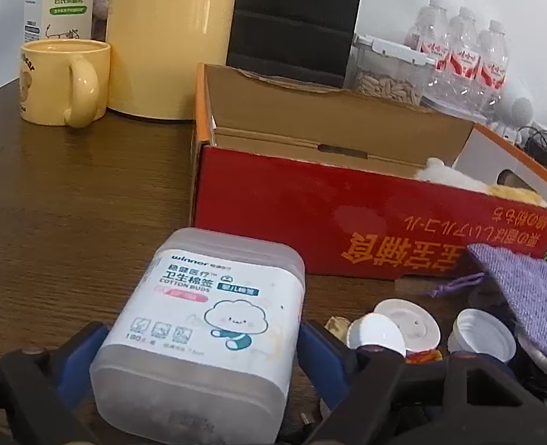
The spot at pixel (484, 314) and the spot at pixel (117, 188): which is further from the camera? Of the spot at pixel (484, 314) and the spot at pixel (117, 188), the one sitting further away is the spot at pixel (117, 188).
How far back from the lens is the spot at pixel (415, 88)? Relative to the camera, the spot at pixel (415, 88) sits at a depth of 56.5 cm.
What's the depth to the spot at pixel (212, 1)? The spot at pixel (212, 1) has a depth from the camera of 39.9 cm.
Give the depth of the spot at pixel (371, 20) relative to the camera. The range from the camera to the spot at pixel (371, 20) is 64.0 cm.
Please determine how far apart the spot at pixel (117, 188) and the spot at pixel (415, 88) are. distance from the spot at pixel (117, 188) to the spot at pixel (415, 88) is roughly 45.0 cm
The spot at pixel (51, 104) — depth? The range from the camera to the spot at pixel (51, 104) is 35.8 cm.
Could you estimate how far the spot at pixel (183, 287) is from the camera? The estimated depth of the spot at pixel (183, 287) from the camera is 14.2 cm.
